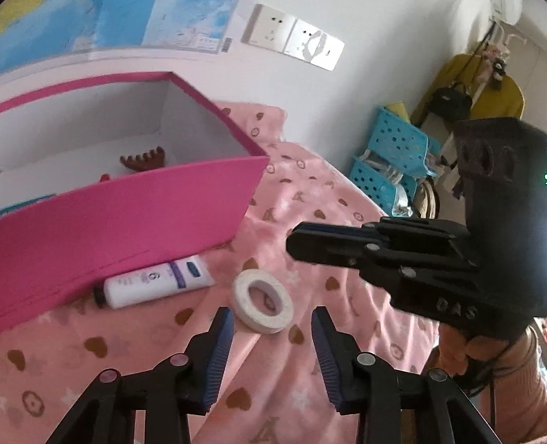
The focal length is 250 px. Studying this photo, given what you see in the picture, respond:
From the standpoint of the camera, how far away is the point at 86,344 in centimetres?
12.6

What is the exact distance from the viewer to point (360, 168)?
85.7cm

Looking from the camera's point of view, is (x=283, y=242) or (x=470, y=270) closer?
(x=470, y=270)

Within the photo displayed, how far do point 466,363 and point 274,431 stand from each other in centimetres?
15.1

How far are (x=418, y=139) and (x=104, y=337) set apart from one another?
0.879m

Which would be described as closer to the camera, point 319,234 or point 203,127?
point 319,234

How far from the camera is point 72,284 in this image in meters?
0.134

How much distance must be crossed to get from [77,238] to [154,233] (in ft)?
0.198

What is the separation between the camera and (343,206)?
1.291 ft

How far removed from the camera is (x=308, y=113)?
58.3cm

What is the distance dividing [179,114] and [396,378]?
1.111 feet

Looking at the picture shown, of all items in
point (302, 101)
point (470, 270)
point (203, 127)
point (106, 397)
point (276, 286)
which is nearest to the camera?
point (106, 397)

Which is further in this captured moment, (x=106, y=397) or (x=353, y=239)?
(x=353, y=239)

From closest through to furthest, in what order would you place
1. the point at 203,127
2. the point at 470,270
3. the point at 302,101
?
the point at 470,270 < the point at 203,127 < the point at 302,101

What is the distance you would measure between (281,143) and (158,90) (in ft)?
0.898

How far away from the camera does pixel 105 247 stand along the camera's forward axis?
0.138m

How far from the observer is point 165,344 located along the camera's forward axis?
0.154 m

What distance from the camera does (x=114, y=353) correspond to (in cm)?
13.2

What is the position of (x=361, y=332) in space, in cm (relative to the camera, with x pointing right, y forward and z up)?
(9.0, 21.8, -10.9)

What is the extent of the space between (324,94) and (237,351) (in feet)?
1.980

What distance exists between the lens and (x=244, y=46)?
354mm

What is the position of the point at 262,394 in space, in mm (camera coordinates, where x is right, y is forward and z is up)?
(-8, 149, -126)

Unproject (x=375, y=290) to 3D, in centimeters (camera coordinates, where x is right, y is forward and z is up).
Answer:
(12.2, 26.7, -7.9)
